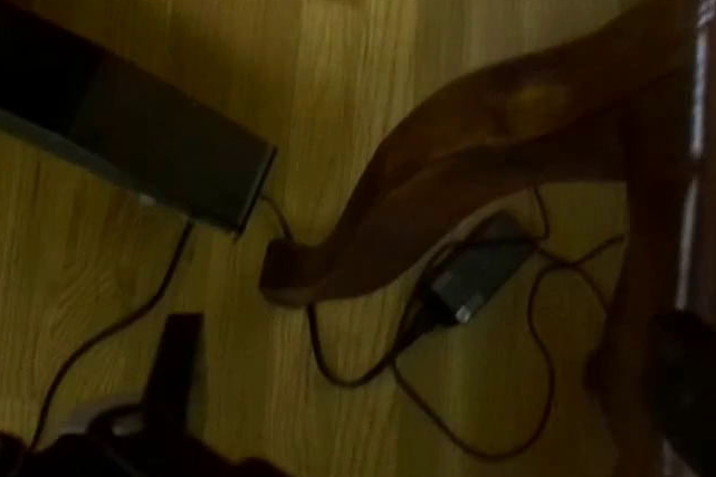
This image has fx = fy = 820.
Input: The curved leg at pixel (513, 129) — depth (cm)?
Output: Around 29.8 cm.
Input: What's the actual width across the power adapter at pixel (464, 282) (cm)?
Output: It's about 5.2 cm across.
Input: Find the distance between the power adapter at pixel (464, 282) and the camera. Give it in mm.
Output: 709 mm.
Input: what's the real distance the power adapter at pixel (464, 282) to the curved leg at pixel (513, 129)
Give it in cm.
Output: 42.5 cm or so.
